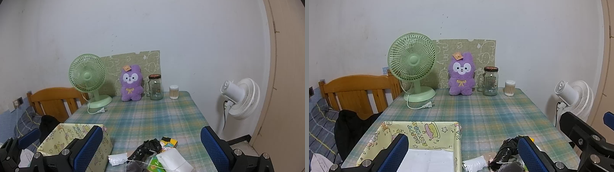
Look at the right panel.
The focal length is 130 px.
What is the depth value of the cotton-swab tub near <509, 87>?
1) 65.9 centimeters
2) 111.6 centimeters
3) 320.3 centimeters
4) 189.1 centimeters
1) 65.9 centimeters
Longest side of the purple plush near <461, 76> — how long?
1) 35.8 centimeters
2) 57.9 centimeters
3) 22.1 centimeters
3) 22.1 centimeters
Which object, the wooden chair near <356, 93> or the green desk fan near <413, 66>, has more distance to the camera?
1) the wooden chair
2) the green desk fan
1) the wooden chair
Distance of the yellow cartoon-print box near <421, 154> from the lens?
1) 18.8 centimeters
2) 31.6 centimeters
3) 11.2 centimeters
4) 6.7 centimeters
2) 31.6 centimeters
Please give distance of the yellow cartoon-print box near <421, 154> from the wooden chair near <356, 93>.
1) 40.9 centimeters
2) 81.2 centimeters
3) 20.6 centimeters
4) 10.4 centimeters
2) 81.2 centimeters
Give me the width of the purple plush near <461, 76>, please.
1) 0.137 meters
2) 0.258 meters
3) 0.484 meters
1) 0.137 meters
